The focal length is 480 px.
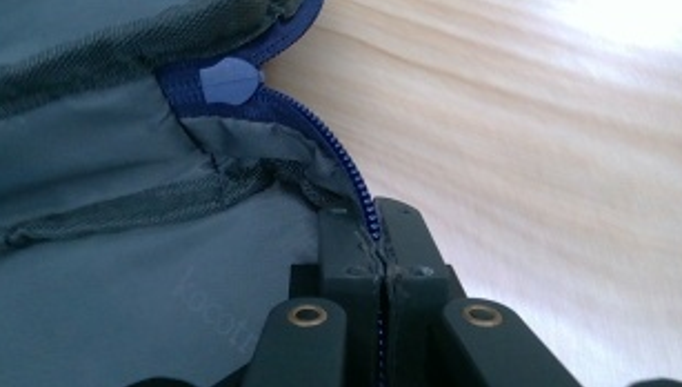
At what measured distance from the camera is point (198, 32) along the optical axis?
0.393 feet

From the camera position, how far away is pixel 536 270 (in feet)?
0.433

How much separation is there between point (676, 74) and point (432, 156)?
78mm

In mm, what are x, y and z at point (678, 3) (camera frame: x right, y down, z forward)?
(107, -60, 158)

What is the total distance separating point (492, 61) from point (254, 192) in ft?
0.284

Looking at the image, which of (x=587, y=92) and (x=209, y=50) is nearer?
(x=209, y=50)

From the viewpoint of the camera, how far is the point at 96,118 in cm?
13.0

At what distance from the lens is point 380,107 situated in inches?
6.11

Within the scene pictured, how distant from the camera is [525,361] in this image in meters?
0.062

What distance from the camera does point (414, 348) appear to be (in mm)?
80

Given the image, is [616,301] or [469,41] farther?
[469,41]

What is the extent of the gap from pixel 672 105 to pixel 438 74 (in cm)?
6.8

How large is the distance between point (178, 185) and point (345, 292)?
0.087m

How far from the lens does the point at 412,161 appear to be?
0.148 m

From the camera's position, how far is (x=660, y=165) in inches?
5.48

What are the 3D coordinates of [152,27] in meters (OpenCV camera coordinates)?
(-0.046, -0.040, 0.117)

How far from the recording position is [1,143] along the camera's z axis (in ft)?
0.420

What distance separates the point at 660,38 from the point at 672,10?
1.2cm

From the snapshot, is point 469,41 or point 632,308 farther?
point 469,41

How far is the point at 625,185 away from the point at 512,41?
57mm

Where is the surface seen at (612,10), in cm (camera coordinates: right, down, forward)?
(8.8, -5.9, 16.0)
